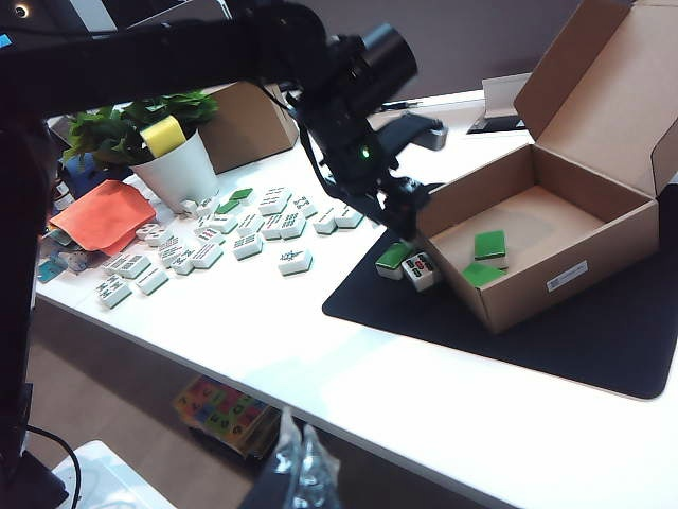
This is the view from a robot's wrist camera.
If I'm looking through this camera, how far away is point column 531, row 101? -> 59.4 cm.
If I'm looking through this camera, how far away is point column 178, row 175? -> 98.5 cm.
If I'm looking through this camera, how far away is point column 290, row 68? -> 40.8 cm.
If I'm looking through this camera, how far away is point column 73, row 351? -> 221.8 cm.
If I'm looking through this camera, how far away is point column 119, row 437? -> 164.3 cm.
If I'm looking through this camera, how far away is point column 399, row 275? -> 58.5 cm.
